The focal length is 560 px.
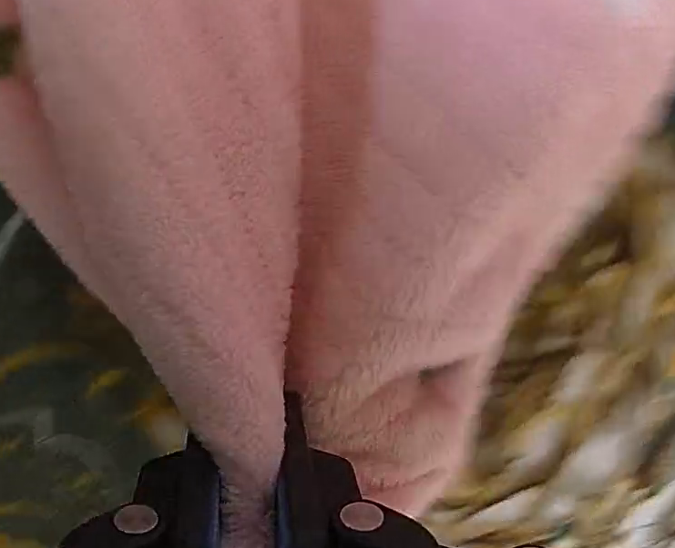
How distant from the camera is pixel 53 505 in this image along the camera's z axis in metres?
0.163

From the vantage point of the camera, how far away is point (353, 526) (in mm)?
71

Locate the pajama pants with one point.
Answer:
(240, 7)

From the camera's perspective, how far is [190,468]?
8.2 centimetres

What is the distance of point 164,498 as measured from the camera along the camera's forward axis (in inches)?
2.96

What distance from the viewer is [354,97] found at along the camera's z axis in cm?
11.3

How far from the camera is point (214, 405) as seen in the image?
3.51 inches
